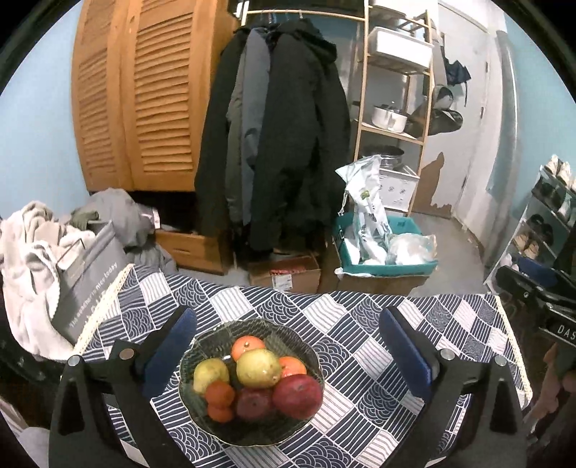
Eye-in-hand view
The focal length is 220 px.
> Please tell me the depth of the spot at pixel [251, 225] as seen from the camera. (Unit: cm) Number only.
66.1
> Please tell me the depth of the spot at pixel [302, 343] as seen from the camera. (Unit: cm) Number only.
36.3
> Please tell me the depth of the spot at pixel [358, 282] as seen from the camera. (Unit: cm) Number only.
65.6
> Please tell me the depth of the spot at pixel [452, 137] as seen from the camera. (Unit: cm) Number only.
124.2
